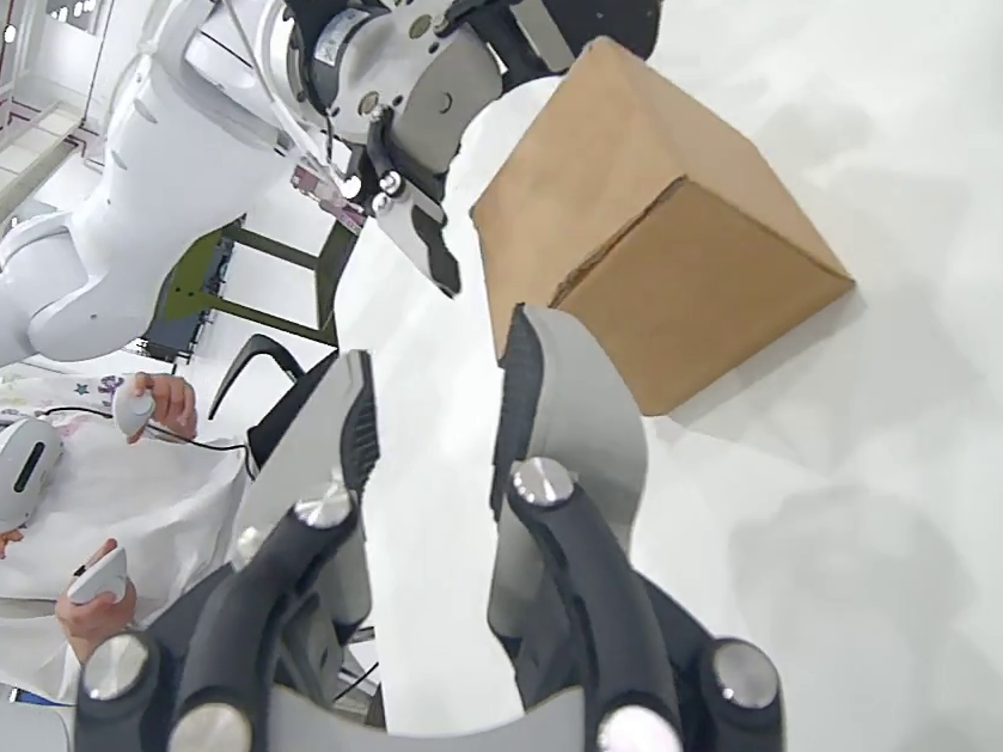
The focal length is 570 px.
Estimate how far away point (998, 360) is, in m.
0.138
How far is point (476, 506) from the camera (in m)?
0.330
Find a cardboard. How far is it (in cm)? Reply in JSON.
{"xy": [633, 213], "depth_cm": 15.0}
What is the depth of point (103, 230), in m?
0.406
